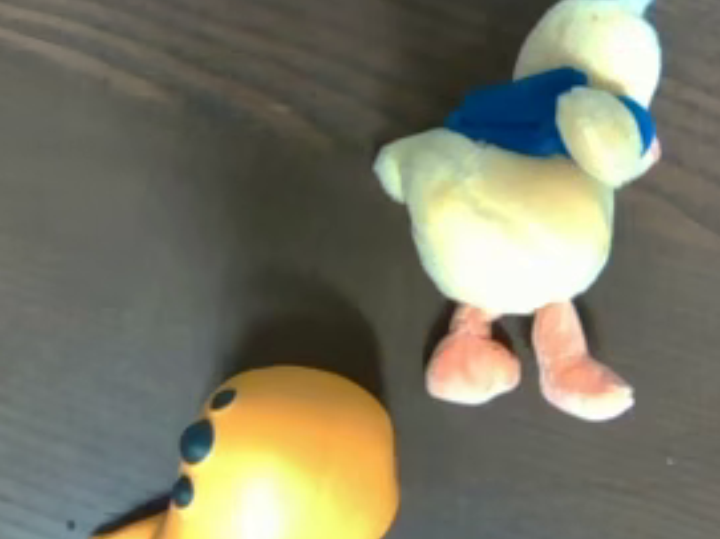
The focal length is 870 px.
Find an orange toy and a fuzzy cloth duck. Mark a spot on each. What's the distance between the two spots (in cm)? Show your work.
Orange toy: pixel (282, 503), depth ~ 24.2 cm
Fuzzy cloth duck: pixel (508, 179), depth ~ 26.0 cm
Gap in the image plane ~ 11.5 cm
Depth gap = 26.0 - 24.2 = 1.8 cm
Straight-line distance = sqrt(gap in the image plane**2 + depth gap**2) = sqrt(11.5**2 + 1.8**2) = 11.6 cm
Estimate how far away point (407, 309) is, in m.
0.32
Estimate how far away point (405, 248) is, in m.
0.32
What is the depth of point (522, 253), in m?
0.26
